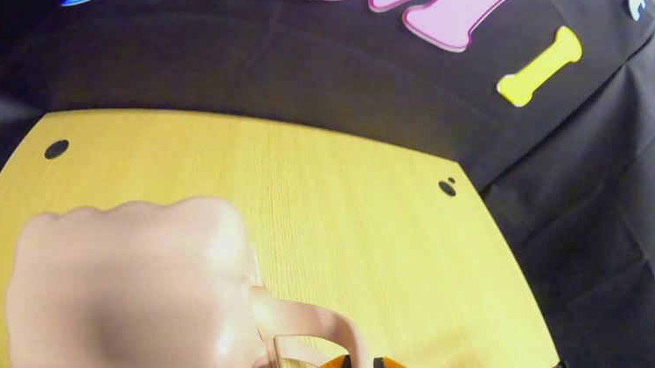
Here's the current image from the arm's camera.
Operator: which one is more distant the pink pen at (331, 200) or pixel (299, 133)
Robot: Not in view.
Operator: distance camera the wooden table at (350, 219)
Measure in m.
Robot: 0.463
Operator: What's the depth to pixel (365, 159) in m?
Robot: 0.610
Operator: What's the z-distance of pixel (155, 84) from the camera in m?
Robot: 0.404
